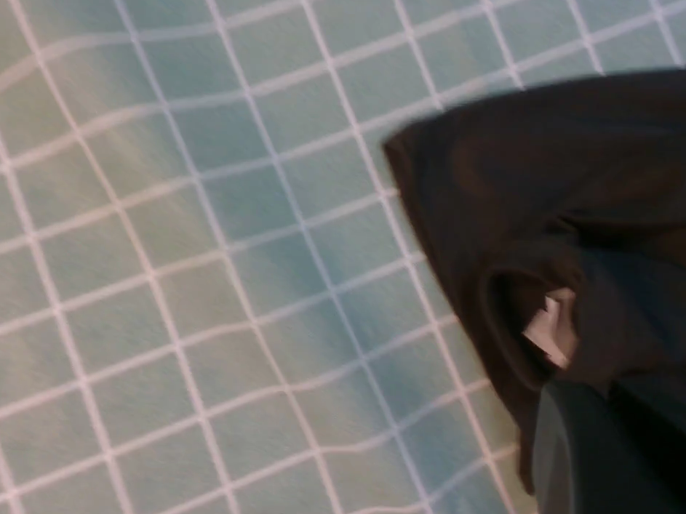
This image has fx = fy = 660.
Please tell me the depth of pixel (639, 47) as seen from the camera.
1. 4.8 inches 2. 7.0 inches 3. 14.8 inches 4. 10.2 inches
3. 14.8 inches
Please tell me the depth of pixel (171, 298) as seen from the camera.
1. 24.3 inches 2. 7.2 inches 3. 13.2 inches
3. 13.2 inches
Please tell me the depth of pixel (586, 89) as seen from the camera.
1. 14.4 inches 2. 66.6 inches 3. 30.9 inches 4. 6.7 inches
1. 14.4 inches
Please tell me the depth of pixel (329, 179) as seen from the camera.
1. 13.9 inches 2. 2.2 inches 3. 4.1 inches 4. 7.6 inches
1. 13.9 inches
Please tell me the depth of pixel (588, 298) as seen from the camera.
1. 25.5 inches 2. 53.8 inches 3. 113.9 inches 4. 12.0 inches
4. 12.0 inches
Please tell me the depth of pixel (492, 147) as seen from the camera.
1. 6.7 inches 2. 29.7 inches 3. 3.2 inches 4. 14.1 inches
4. 14.1 inches
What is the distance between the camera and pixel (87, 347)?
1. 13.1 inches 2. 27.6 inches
1. 13.1 inches
